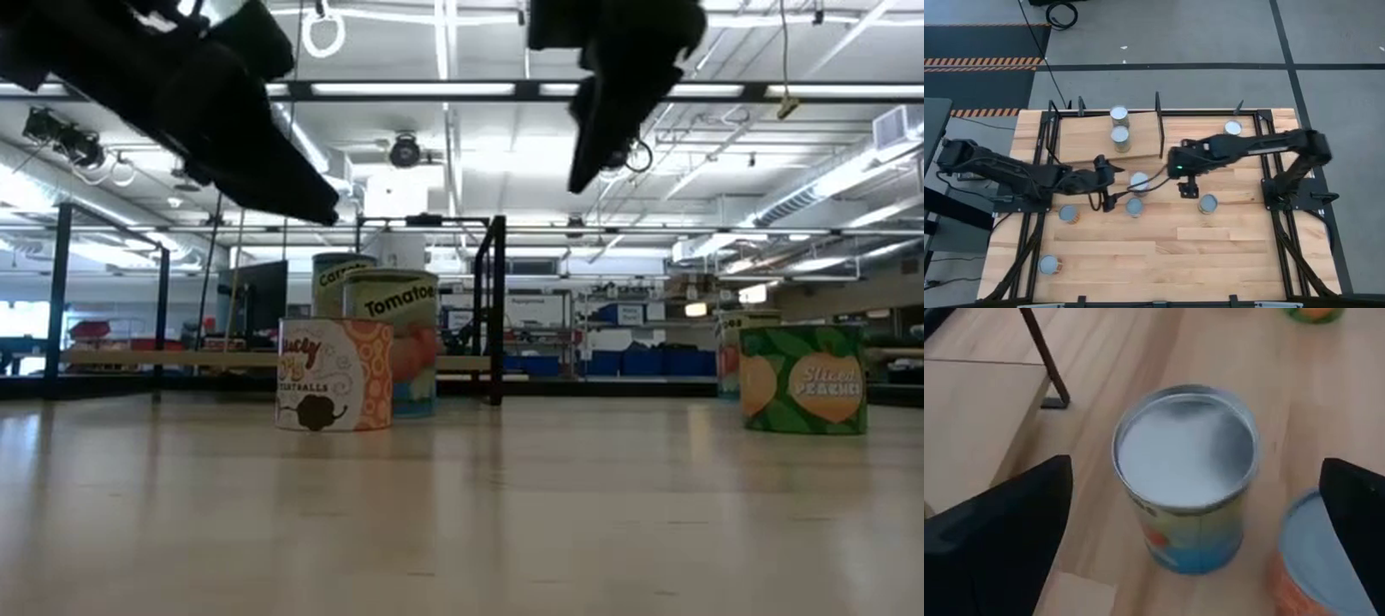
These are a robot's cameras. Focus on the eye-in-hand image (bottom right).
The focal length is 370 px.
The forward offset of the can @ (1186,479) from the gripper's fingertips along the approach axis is 4.6 cm.
